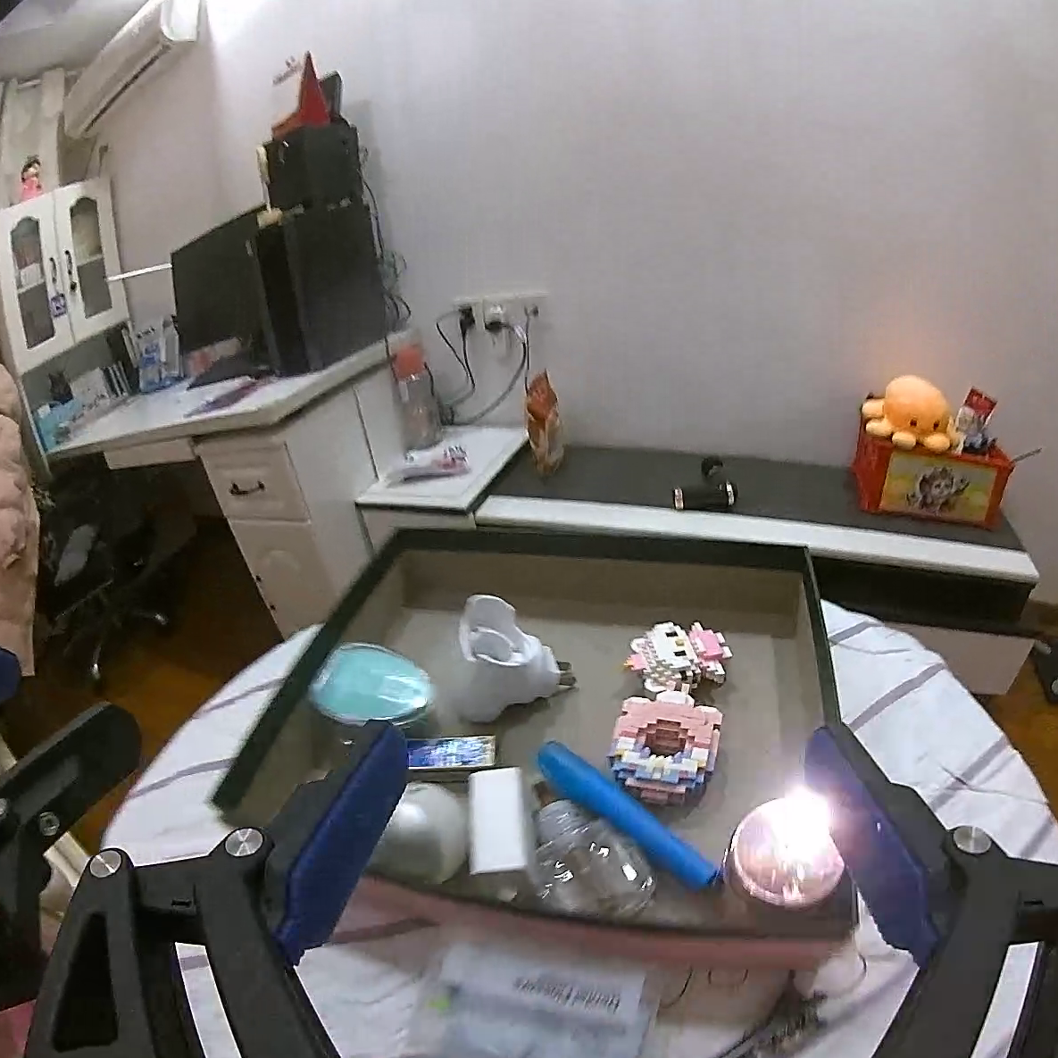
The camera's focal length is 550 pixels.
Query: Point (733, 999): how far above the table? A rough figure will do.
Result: approx. 0 cm
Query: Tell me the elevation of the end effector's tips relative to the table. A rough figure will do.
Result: approx. 14 cm
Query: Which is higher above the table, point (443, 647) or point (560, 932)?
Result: point (560, 932)
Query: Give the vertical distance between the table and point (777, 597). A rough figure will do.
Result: approx. 2 cm
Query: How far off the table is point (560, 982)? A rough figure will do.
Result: approx. 3 cm
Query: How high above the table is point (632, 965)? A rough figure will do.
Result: approx. 3 cm
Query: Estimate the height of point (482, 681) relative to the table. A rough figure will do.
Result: approx. 4 cm
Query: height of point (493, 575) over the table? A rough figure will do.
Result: approx. 2 cm
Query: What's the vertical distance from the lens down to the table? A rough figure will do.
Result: approx. 25 cm
